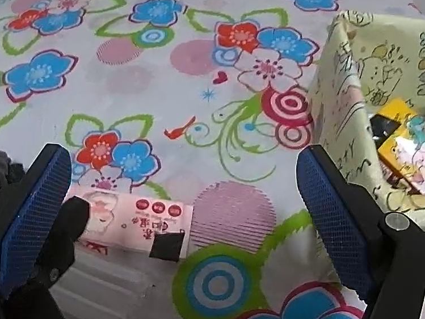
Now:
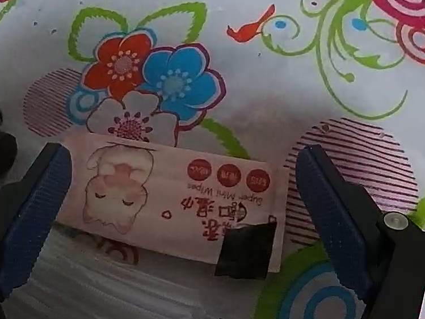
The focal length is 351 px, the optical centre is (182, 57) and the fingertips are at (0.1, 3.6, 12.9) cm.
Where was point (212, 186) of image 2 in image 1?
[149, 212]
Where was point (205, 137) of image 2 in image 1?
[147, 190]
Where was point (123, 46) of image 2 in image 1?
[100, 139]
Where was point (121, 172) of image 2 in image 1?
[99, 205]
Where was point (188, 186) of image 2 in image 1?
[135, 212]
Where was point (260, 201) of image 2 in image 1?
[175, 221]
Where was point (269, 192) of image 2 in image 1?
[180, 216]
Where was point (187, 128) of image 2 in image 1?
[137, 185]
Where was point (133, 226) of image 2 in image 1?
[105, 232]
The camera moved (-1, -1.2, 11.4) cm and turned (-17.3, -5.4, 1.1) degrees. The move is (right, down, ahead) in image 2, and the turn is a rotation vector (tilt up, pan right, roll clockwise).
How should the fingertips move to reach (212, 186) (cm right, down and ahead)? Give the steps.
Match in image 1: (149, 212)
Lens distortion: too large to triangulate
Depth ≈ 11.8 cm
Right of the camera ≈ 1.0 cm
Down from the camera ≈ 4.6 cm
Offset = (right, down, depth) - fingertips = (1.0, 4.6, 11.8) - (0.1, 3.6, 12.9) = (0.9, 1.0, -1.1) cm
Between the fingers? yes
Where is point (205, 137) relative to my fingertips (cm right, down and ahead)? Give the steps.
Match in image 1: (147, 190)
Lens distortion: too large to triangulate
Depth ≈ 13.9 cm
Right of the camera = (x - centre x) × depth / focal length = (205 - 182) × 13.9 / 351 = 0.9 cm
Down from the camera = (y - centre y) × depth / focal length = (137 - 57) × 13.9 / 351 = 3.2 cm
Offset = (right, down, depth) - fingertips = (0.9, 3.2, 13.9) - (0.1, 3.6, 12.9) = (0.8, -0.4, 1.0) cm
Between the fingers? maybe
